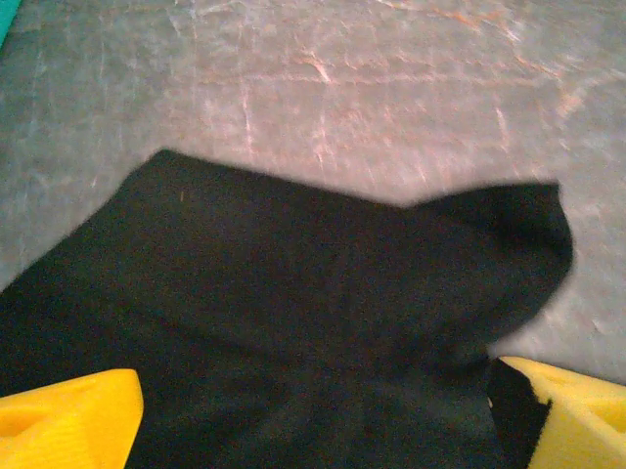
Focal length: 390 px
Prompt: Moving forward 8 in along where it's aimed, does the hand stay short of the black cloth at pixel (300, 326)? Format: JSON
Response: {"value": false}

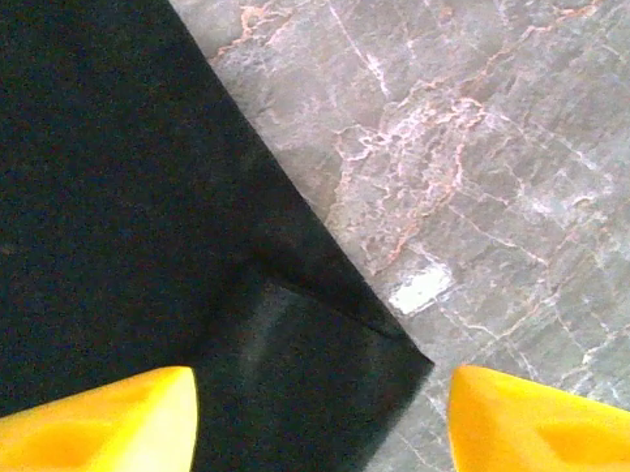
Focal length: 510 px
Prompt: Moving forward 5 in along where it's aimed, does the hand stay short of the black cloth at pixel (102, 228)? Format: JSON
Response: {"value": false}

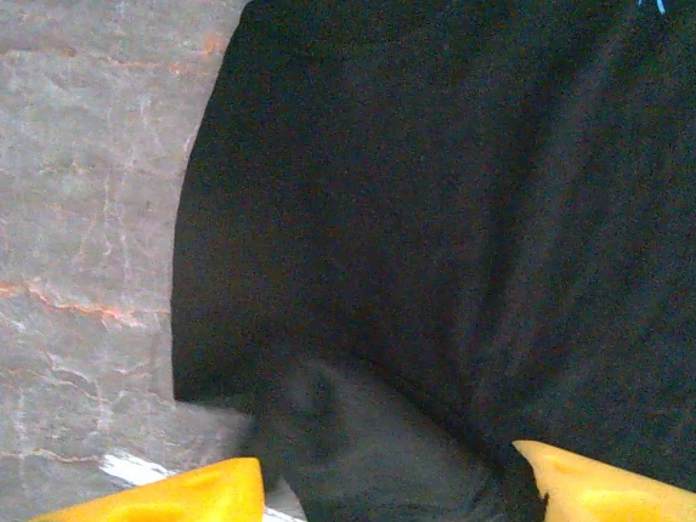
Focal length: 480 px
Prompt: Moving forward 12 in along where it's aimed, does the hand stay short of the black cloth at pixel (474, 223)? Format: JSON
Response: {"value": false}

